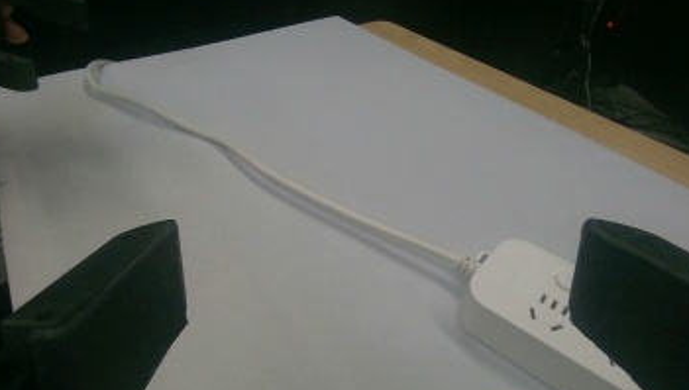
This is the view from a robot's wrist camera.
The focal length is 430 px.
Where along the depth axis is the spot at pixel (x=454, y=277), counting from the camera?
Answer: Around 30.0 cm.
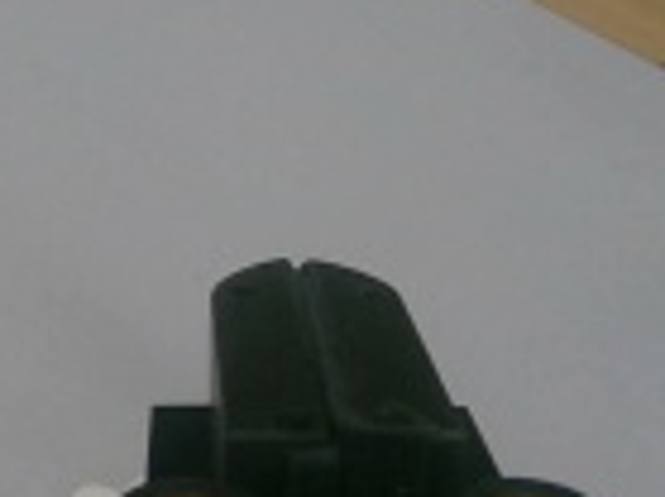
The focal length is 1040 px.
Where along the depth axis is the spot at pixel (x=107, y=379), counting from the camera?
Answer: Around 23.5 cm.
